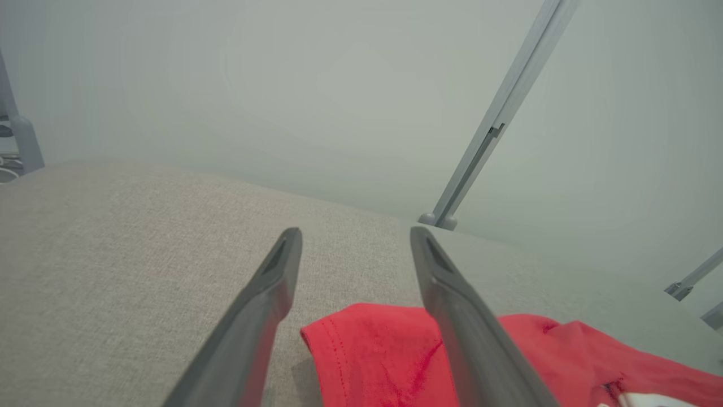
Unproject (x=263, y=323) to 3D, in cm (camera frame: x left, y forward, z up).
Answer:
(2.5, 7.0, -2.7)

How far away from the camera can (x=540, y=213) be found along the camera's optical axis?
767 millimetres

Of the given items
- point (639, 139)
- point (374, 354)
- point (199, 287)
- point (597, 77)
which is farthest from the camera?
point (639, 139)

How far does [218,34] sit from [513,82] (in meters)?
0.587

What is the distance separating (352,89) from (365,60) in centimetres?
5.9

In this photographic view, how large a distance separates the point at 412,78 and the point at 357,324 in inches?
20.94

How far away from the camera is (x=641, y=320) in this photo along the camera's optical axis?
14.57 inches

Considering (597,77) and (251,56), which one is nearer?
(251,56)

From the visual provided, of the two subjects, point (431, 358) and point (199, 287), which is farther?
point (199, 287)

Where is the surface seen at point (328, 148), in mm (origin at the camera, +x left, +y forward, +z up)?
(75, 632, 153)

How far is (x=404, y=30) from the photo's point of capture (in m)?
0.509

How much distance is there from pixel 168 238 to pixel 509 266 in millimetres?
407

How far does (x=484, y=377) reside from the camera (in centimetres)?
5.8

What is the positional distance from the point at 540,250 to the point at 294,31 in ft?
2.873

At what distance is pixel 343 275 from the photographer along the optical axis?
0.268 meters

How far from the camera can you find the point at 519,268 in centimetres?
38.6

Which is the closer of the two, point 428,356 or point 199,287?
point 428,356

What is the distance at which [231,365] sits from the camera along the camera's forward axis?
5.8 cm

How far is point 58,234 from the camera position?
0.219 meters

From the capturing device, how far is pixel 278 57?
52.5cm

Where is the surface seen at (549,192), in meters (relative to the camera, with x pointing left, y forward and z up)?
(-0.500, 0.727, 0.063)

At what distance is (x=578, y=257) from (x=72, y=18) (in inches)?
53.93

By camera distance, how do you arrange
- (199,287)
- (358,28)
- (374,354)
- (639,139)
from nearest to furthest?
(374,354)
(199,287)
(358,28)
(639,139)
